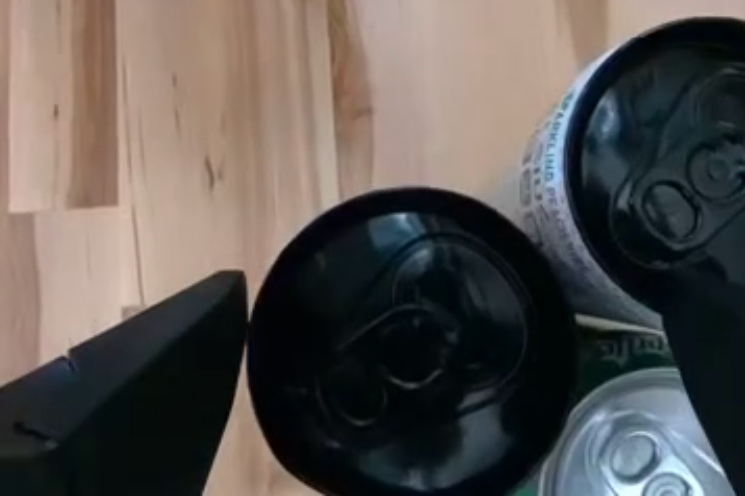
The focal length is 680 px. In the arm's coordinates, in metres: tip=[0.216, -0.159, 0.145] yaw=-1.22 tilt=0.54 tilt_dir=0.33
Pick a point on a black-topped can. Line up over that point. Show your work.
Black-topped can: at (412, 346)
Going straight down, the gripper lands at: (459, 302)
Offset right in the image: about -0.008 m
Offset up in the image: about -0.008 m
Image right, in the arm's axes = (cos(yaw), sin(yaw)) = (cos(-1.22), sin(-1.22)) = (0.344, -0.939)
Image up, in the arm's axes = (-sin(yaw), cos(yaw)) = (0.939, 0.344)
Move = offset right * image right + offset up * image up = -0.008 * (0.344, -0.939) + (-0.008) * (0.939, 0.344) = (-0.010, 0.005) m
Target = tip + move = (0.216, -0.159) + (-0.010, 0.005) = (0.206, -0.154) m
Distance to move = sqrt((-0.010)^2 + 0.005^2) = 0.011 m
Lined up already (within 0.02 m)? 0.011 < 0.02, so yes
